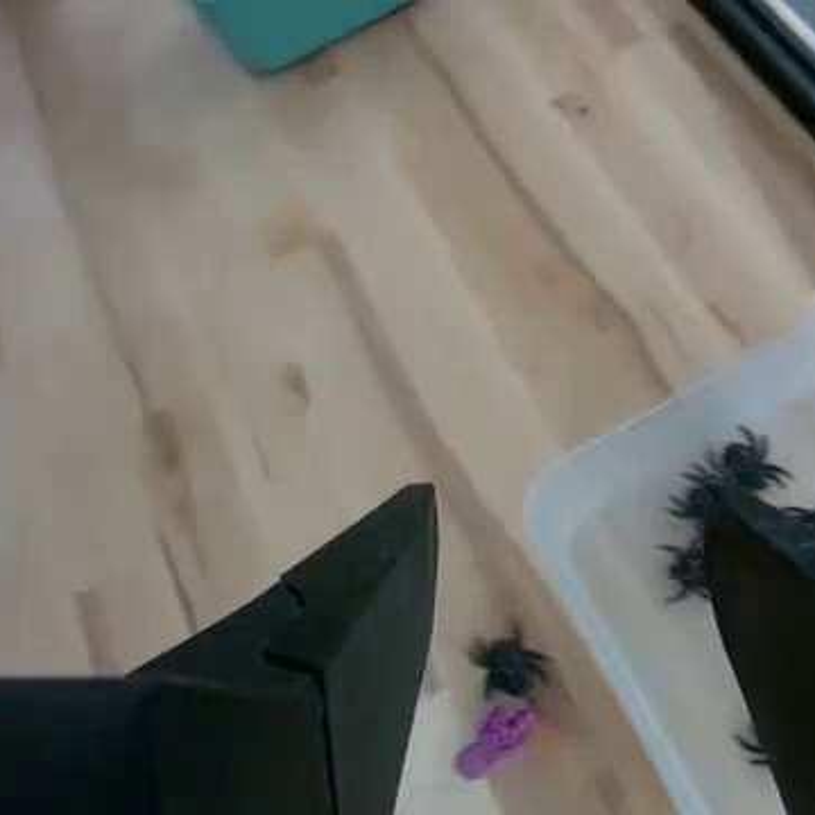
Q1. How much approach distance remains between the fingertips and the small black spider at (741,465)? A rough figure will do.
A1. 18 cm.

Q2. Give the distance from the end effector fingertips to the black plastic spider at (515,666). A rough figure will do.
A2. 19 cm.

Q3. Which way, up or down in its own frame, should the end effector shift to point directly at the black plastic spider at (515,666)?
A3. Down.

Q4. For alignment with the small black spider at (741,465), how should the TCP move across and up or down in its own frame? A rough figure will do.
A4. 8 cm right; 7 cm down.

